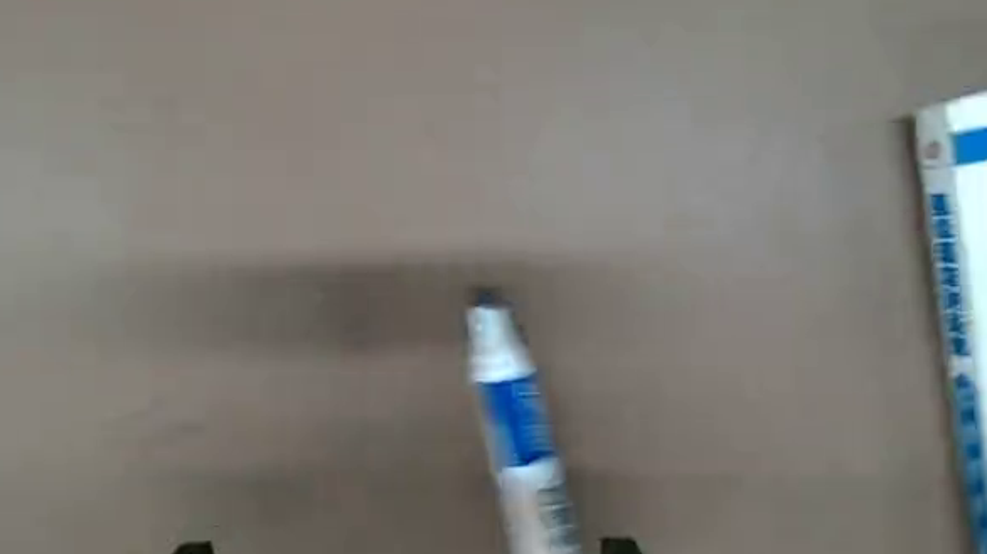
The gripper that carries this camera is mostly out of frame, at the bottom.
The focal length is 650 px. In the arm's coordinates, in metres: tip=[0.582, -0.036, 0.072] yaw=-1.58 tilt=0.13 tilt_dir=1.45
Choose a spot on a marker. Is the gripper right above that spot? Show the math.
Marker: at (531, 489)
Going straight down, the gripper lands at: (450, 454)
Gap right in the image ≈ 0.027 m
Gap up in the image ≈ -0.009 m
Image right, in the arm's axes = (cos(yaw), sin(yaw)) = (cos(-1.58), sin(-1.58)) = (-0.009, -1.000)
Image up, in the arm's axes = (-sin(yaw), cos(yaw)) = (1.000, -0.009)
Move = gap right * image right + gap up * image up = 0.027 * (-0.009, -1.000) + (-0.009) * (1.000, -0.009) = (-0.009, -0.027) m
Goal = tip + move = (0.582, -0.036) + (-0.009, -0.027) = (0.573, -0.063) m
Length of the move = sqrt((-0.009)^2 + (-0.027)^2) = 0.028 m
Lined up (within 0.02 m)? 0.028 >= 0.02, so no
